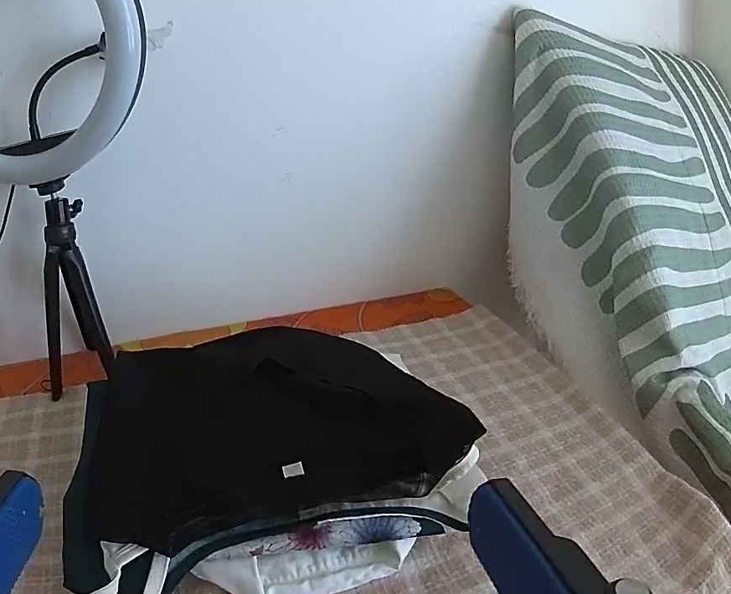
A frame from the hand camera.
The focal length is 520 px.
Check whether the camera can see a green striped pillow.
Yes.
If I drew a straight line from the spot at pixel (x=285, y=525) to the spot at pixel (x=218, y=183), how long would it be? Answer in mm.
344 mm.
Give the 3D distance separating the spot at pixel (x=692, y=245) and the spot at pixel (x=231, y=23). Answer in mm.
544 mm.
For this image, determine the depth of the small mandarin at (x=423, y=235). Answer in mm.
Not in the image.
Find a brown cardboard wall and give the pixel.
Not found.
